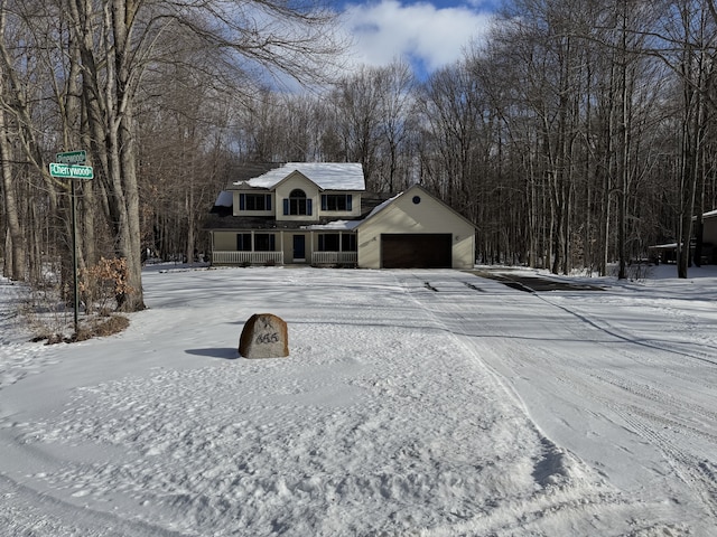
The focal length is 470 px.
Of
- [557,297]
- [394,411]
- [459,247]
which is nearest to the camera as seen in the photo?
[394,411]

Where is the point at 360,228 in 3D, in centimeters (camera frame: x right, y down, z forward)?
(10, -246, 2930)

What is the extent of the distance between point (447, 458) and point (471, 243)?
26.9 m

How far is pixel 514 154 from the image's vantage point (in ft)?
124

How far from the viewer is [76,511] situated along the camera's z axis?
3016 millimetres

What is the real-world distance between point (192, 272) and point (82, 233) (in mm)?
14826

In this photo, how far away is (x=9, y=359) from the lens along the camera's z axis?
707cm

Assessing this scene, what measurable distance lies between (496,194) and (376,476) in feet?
141

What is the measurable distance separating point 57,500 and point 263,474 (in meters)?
1.35

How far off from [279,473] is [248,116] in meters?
10.9

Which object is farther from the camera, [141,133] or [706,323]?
[141,133]

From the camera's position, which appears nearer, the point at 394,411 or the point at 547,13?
the point at 394,411

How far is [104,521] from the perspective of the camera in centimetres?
290

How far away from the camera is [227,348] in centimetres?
734

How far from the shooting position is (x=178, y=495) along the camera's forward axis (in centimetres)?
317

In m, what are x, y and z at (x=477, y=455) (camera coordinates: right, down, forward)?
(0.91, 1.43, 3.62)

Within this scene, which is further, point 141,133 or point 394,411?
point 141,133

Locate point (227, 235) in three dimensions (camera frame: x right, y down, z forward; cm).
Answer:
(-848, -215, 3077)

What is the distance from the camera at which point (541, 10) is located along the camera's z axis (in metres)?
19.8

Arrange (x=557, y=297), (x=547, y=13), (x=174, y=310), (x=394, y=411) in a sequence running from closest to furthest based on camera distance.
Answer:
(x=394, y=411), (x=174, y=310), (x=557, y=297), (x=547, y=13)

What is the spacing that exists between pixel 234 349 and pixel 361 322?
318 centimetres

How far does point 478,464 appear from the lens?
3.46 metres

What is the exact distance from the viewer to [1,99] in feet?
34.5
